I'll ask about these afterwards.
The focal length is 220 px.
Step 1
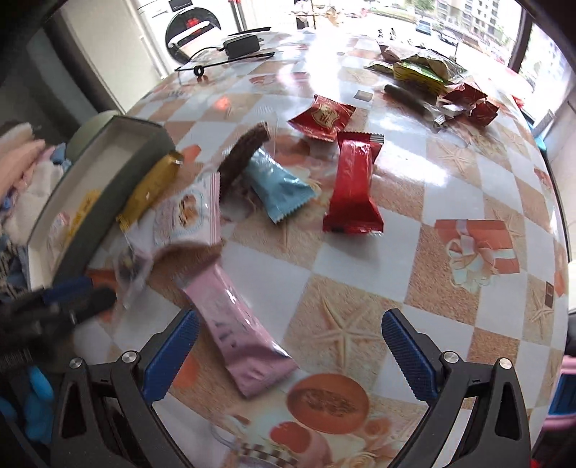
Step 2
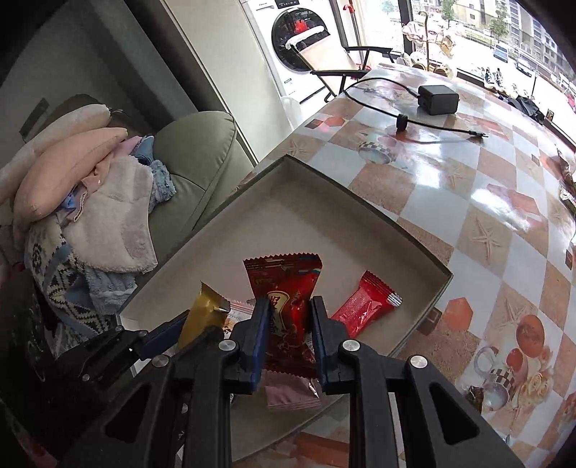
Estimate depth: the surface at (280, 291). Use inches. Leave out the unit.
4.7
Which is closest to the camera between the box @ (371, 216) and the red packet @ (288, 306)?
red packet
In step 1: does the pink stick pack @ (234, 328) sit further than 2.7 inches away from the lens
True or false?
true
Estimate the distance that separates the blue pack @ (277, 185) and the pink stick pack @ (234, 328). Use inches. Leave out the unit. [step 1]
4.0
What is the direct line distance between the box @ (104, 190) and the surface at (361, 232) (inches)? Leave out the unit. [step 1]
9.3
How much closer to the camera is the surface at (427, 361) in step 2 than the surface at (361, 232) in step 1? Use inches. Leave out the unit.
3.0
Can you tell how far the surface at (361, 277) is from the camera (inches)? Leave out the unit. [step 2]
7.0
